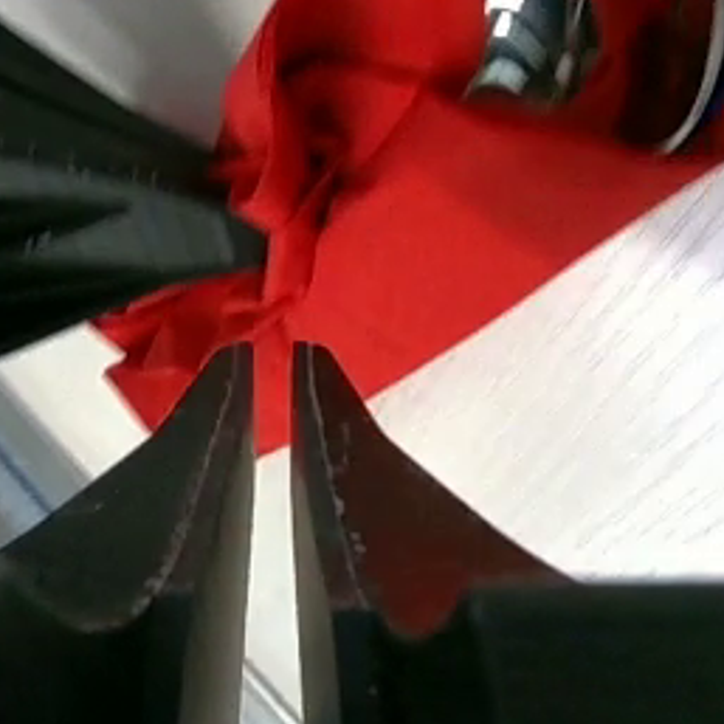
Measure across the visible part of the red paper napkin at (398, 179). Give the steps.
Actual span ≈ 7.1 cm
Edge pixels: (277, 2), (494, 318)
Span in pixels = √((494 − 277)² + (318 − 2)²) = 383 px
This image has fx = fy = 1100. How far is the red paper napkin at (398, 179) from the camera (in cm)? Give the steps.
Depth = focal length × actual span ÷ span in pixels = 1100 × 7.1 ÷ 383 = 20.4 cm
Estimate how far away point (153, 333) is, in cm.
28.0
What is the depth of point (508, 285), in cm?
19.9
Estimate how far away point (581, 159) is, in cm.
16.9
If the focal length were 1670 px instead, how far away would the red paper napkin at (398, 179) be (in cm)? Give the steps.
Depth = focal length × actual span ÷ span in pixels = 1670 × 7.1 ÷ 383 = 31.0 cm
